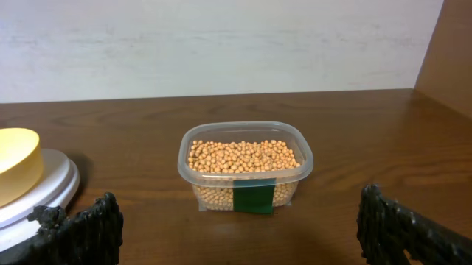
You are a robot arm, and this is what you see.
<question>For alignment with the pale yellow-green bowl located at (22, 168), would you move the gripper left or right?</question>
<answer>left</answer>
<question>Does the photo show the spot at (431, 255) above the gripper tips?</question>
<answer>no</answer>
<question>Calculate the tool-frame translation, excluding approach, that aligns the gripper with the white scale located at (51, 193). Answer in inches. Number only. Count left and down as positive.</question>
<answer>(8.5, 4.5)</answer>
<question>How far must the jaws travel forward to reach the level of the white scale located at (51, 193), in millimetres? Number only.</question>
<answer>152</answer>
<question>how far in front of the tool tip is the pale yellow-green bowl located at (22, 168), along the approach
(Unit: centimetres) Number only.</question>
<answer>14.5</answer>
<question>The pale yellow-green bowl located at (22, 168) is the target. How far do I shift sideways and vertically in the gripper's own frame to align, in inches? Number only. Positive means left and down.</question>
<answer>(9.1, 2.9)</answer>
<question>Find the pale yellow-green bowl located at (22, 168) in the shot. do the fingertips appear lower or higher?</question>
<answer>lower</answer>
